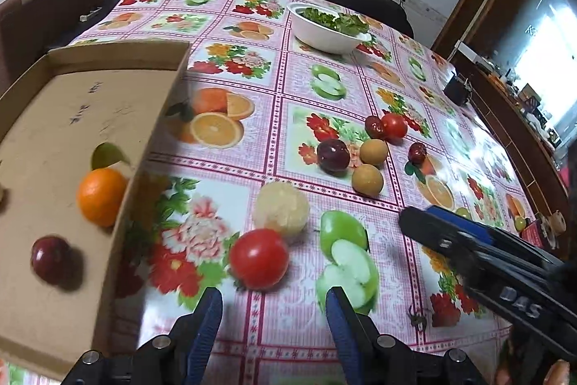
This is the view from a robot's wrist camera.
Taking depth into account, the cardboard tray at 129,187 and the red tomato at 258,258 are 77 mm apart.
Side to side, the width of the red tomato at 258,258 is about 31 mm.
The camera's distance to the cardboard tray at 129,187 comes out to 116 mm.
